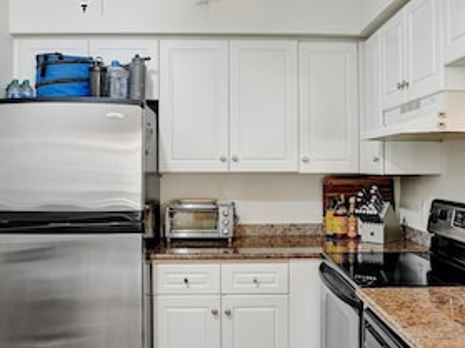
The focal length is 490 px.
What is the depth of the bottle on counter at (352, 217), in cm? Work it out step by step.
Edge pixels: (354, 196), (352, 239)
Actual size ≈ 28.6 cm
Size in pixels = sqrt((354 - 352)^2 + (239 - 196)^2) = 43 px
Depth = focal length * actual size / size in pixels = 490 * 28.6 / 43 = 325.9 cm
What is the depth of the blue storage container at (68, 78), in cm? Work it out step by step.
Edge pixels: (35, 75), (91, 75)
Actual size ≈ 29.9 cm
Size in pixels = 91 - 35 = 56 px
Depth = focal length * actual size / size in pixels = 490 * 29.9 / 56 = 261.6 cm
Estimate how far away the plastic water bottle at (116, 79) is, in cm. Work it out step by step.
Edge pixels: (117, 60), (117, 99)
Actual size ≈ 22.0 cm
Size in pixels = 99 - 60 = 39 px
Depth = focal length * actual size / size in pixels = 490 * 22.0 / 39 = 276.4 cm
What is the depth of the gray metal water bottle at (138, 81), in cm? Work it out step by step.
Edge pixels: (137, 54), (137, 100)
Actual size ≈ 26.5 cm
Size in pixels = 100 - 54 = 46 px
Depth = focal length * actual size / size in pixels = 490 * 26.5 / 46 = 282.3 cm
